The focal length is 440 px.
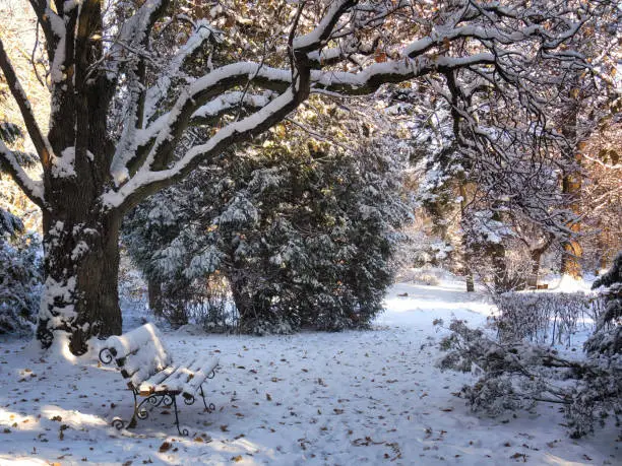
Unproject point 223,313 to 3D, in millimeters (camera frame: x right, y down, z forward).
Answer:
(-2279, 2081, 11523)

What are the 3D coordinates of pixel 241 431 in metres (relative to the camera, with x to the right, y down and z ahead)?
(-0.72, 2.05, 4.57)

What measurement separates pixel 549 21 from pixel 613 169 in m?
8.68

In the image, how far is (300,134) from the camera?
11.0 m

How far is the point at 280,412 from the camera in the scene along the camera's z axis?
531cm

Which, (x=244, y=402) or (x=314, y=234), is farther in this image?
(x=314, y=234)

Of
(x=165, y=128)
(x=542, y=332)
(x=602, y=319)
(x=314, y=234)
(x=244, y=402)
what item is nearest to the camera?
(x=602, y=319)

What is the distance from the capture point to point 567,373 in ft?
15.4

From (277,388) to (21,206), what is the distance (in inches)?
490

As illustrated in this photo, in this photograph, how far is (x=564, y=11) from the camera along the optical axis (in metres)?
5.12

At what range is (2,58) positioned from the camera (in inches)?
242

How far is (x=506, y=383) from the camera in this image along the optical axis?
470 centimetres

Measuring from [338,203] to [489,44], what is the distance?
668 centimetres

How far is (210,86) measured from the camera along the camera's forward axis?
6.30 meters

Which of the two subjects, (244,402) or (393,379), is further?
(393,379)

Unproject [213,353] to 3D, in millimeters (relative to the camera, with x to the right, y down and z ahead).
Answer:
(-1844, 2297, 8445)

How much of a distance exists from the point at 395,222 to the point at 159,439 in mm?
10564

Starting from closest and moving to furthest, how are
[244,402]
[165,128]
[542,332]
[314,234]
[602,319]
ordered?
[602,319] → [244,402] → [165,128] → [542,332] → [314,234]

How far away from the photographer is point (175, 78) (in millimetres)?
7520

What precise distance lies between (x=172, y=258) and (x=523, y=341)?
328 inches

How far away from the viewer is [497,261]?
17922mm

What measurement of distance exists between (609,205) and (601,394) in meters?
11.7

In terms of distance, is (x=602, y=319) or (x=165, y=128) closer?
(x=602, y=319)
